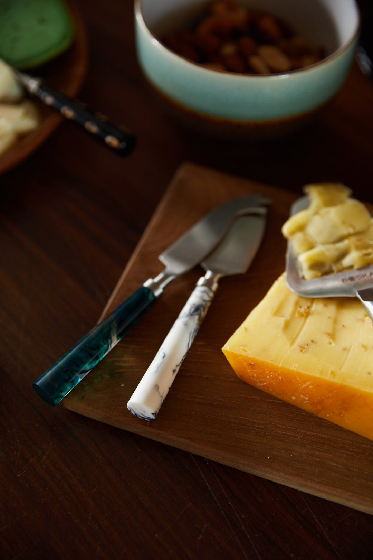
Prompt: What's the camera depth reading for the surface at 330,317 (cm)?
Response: 36.6 centimetres

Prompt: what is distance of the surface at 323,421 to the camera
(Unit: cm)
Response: 36.4 centimetres

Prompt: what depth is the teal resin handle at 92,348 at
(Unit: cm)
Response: 36.2 centimetres

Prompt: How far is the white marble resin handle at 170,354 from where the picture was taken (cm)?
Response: 36.0 centimetres

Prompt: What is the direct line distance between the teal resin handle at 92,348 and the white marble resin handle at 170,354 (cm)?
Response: 4.2 centimetres

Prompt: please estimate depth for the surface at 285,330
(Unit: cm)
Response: 36.2 centimetres

